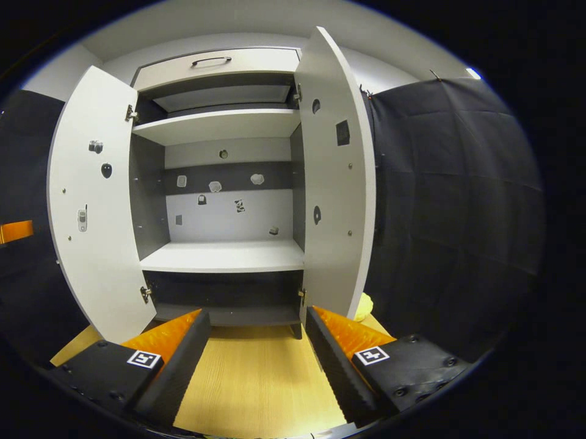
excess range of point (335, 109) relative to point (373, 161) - 3.9cm
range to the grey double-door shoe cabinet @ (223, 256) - 54.8cm
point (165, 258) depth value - 49.5cm
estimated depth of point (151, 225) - 53.1cm
